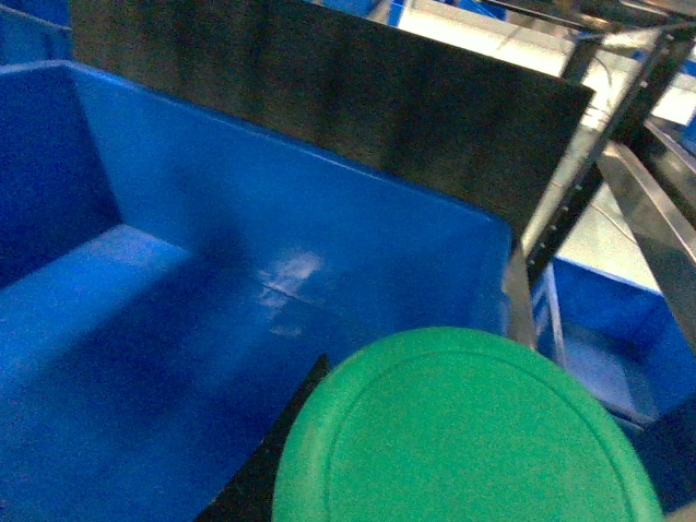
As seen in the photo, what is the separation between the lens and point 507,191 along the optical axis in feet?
1.208

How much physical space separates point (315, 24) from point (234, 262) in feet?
0.826

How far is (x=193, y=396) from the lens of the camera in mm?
366

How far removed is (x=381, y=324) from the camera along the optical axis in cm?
45.2

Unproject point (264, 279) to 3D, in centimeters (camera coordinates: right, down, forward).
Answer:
(-9.1, 1.9, 48.0)

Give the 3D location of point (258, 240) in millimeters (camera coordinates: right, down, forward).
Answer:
(-94, -21, 461)

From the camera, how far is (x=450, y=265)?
39.0 centimetres

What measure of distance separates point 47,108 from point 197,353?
27.9 cm

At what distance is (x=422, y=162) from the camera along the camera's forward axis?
0.381 m

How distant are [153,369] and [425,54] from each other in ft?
1.125

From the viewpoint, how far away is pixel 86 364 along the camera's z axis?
371 mm

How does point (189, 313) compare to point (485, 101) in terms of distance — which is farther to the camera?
point (189, 313)

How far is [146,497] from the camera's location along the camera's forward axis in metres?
0.301

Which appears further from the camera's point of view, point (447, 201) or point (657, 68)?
point (657, 68)

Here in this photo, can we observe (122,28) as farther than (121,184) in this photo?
No

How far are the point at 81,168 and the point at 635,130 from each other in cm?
81.0

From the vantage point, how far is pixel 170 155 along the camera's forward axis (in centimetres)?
44.6

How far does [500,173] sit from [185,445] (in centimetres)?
33.1

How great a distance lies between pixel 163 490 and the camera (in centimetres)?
30.6

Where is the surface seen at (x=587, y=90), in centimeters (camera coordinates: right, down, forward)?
(17.5, -12.6, 32.1)

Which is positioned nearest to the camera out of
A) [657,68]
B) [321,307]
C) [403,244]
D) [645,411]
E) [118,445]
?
[118,445]

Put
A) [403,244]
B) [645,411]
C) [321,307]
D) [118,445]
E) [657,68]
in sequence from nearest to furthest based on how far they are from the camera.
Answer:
[118,445]
[403,244]
[321,307]
[657,68]
[645,411]

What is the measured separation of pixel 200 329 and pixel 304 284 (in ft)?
0.369
